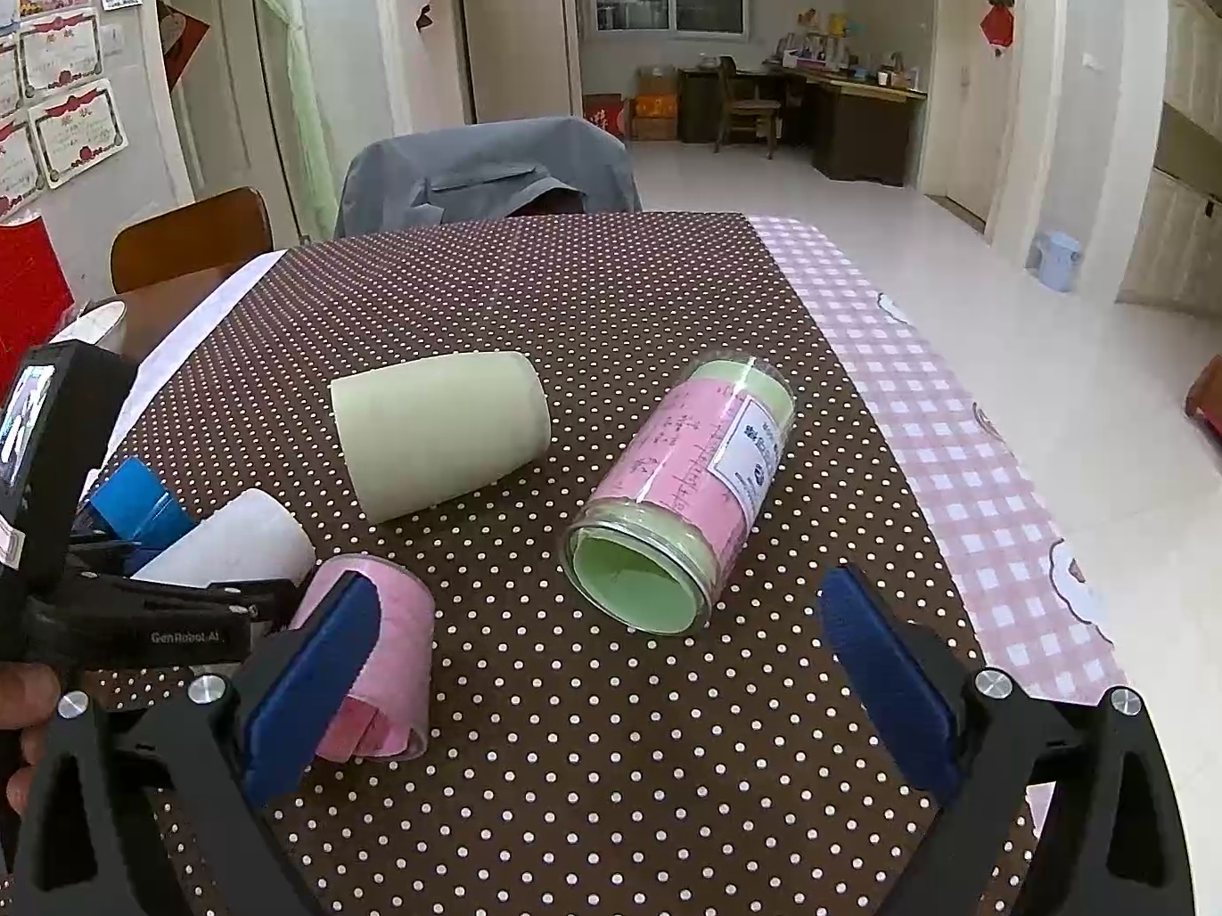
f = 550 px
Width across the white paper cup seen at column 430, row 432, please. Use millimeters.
Approximately 71 millimeters
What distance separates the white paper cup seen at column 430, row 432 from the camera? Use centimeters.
Approximately 25.2 centimeters
